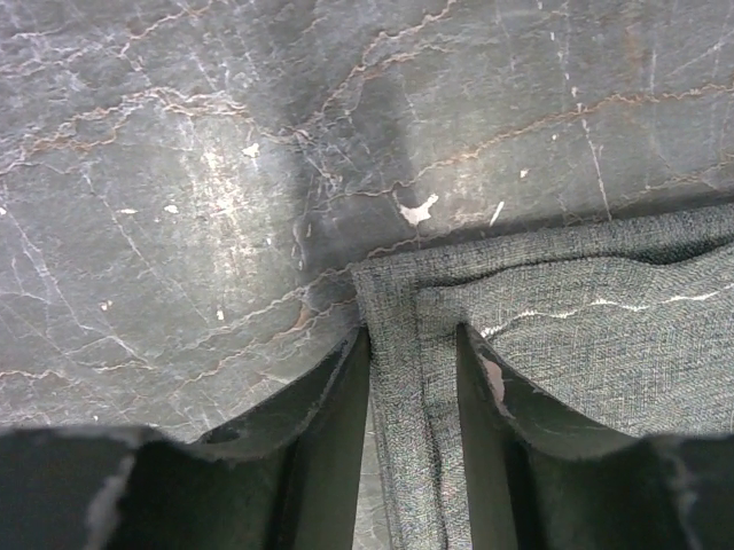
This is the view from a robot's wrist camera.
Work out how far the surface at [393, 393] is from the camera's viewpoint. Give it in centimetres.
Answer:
15.5
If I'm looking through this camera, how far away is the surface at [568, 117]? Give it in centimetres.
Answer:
12.9
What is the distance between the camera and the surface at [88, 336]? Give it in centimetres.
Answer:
14.7
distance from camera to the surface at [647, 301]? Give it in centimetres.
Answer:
14.8
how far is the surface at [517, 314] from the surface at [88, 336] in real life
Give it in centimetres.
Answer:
12.4
